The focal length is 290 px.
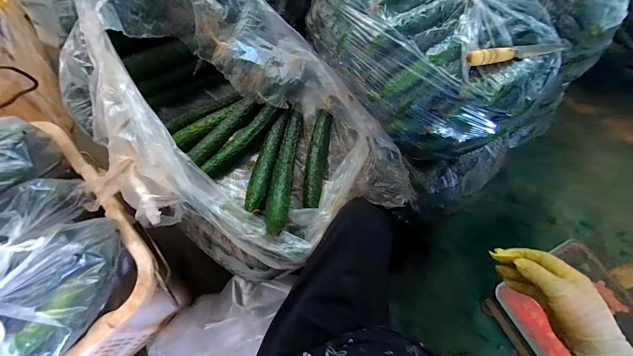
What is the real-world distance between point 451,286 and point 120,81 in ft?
3.409

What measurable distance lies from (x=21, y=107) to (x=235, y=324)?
811 millimetres

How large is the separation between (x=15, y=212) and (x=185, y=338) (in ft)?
1.247

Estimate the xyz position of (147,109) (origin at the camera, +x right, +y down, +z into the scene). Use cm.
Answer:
(-26.5, -10.8, 45.5)

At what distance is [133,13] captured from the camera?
472mm

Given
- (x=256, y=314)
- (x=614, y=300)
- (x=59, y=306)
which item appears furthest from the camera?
(x=614, y=300)

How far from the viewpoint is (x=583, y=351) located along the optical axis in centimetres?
32.6

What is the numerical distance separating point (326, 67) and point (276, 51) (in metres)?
0.109

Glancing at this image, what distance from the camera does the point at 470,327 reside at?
0.898 meters

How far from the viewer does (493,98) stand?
479 millimetres

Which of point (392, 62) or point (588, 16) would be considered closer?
point (392, 62)

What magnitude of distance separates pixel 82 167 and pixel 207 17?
1.230 ft

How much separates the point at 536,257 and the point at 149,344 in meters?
0.788

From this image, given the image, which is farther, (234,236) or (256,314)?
(256,314)

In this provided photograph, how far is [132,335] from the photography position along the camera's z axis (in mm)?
584

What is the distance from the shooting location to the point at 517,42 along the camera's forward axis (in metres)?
0.517

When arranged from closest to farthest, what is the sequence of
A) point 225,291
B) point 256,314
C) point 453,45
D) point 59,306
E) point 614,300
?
point 59,306, point 453,45, point 256,314, point 225,291, point 614,300

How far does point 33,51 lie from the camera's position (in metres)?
0.952

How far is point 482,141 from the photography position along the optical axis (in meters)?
0.559

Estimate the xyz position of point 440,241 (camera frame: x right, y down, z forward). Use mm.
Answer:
(437, 223, 1020)

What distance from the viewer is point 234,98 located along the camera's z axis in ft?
2.034

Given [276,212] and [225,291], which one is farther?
[225,291]

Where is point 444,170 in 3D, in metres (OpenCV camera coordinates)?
(0.293, -0.017, 0.667)
